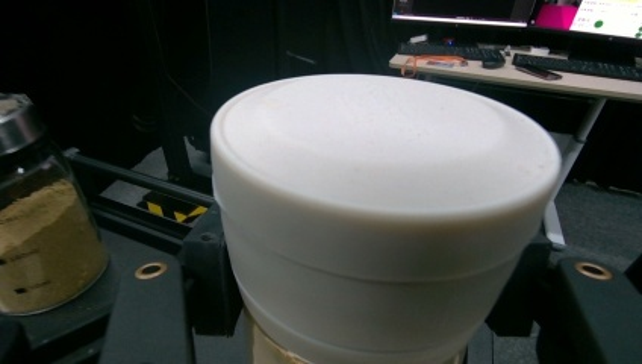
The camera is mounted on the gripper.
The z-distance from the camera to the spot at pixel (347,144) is 2 inches.
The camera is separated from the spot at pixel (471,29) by 61 inches.
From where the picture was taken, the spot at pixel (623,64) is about 51 inches away.
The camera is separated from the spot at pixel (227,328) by 3 inches.
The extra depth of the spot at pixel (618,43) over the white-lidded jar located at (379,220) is 51 inches.
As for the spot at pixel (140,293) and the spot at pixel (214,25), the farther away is the spot at pixel (214,25).
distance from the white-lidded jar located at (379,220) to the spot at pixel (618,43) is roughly 73 inches
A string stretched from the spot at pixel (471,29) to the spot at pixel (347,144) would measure 71 inches.
